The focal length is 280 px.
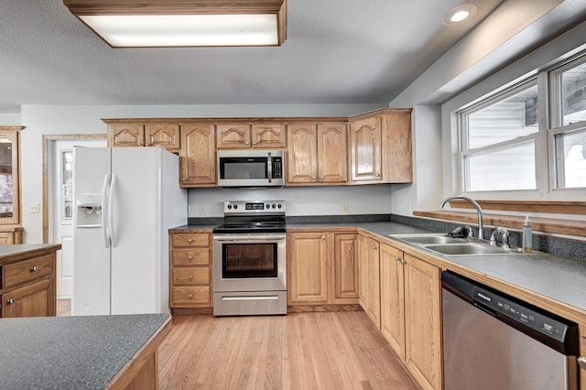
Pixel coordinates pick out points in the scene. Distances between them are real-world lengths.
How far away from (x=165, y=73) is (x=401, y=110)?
2377mm

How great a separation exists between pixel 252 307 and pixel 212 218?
121cm

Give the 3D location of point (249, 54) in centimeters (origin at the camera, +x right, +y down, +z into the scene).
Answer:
(-36, -116, 230)

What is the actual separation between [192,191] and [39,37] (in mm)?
1937

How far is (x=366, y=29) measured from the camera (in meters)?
1.99

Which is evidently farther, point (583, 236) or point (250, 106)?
point (250, 106)

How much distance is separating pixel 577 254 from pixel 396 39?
1.75m

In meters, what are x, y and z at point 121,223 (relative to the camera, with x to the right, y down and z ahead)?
(-1.62, 0.27, 2.64)

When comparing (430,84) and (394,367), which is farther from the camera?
(430,84)

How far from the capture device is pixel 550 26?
4.88ft

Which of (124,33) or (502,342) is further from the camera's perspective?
(124,33)

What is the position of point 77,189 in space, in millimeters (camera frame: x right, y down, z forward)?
(-2028, -56, 2627)

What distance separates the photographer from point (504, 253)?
1.51 meters

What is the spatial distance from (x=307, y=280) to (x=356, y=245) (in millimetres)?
643

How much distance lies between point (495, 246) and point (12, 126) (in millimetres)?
5150

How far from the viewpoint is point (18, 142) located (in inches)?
138

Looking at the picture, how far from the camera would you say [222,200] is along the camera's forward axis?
3521mm

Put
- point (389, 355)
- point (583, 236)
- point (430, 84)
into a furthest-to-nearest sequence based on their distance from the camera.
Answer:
point (430, 84) → point (389, 355) → point (583, 236)

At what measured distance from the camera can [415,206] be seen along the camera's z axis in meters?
2.94

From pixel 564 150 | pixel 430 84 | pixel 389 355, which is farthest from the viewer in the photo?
pixel 430 84

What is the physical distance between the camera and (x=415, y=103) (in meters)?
2.87

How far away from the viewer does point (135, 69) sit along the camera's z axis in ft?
8.36

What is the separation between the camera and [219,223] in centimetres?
346
